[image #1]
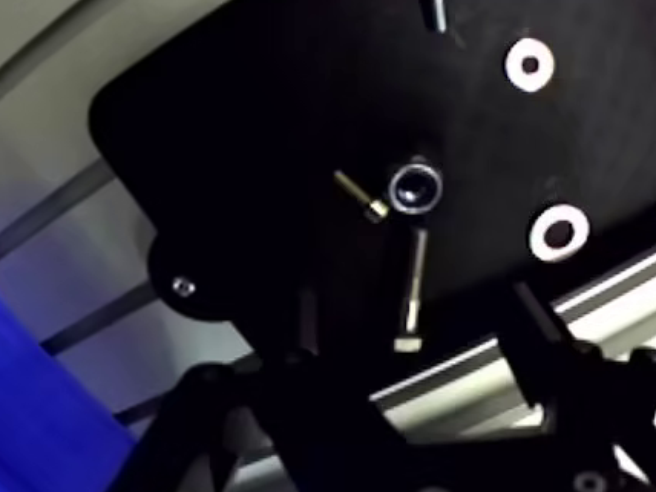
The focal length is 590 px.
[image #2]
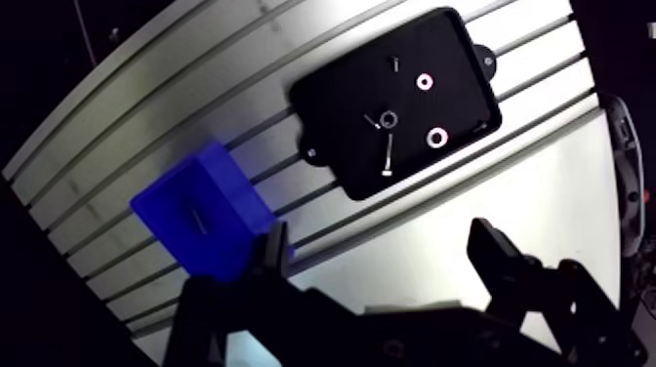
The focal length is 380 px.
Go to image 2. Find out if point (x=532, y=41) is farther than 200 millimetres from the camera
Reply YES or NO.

YES

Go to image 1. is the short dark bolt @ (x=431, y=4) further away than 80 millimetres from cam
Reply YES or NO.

YES

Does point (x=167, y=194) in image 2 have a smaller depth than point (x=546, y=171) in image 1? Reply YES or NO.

NO

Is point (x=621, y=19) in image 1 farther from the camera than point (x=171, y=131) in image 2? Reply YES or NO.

NO

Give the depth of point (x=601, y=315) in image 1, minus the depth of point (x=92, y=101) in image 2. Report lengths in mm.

-157 millimetres

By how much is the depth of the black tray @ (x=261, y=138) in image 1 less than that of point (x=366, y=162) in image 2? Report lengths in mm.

225 millimetres

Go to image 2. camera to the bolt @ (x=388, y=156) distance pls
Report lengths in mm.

404 millimetres

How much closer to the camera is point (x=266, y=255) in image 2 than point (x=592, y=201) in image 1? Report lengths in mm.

68 millimetres

